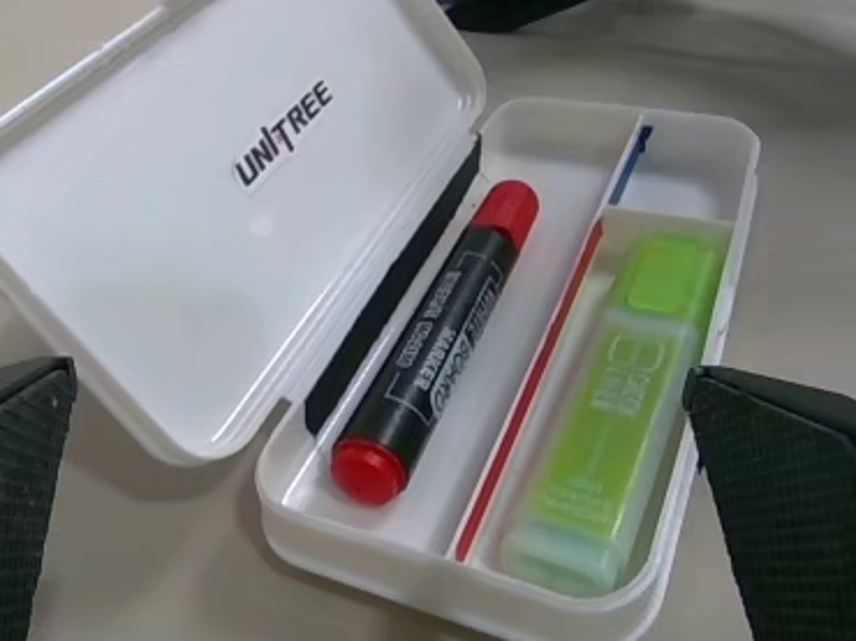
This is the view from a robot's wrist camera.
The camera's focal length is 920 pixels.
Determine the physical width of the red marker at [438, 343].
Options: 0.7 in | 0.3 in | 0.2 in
0.7 in
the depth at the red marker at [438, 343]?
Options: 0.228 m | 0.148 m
0.228 m
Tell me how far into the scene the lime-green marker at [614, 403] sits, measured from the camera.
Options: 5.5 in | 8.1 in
8.1 in
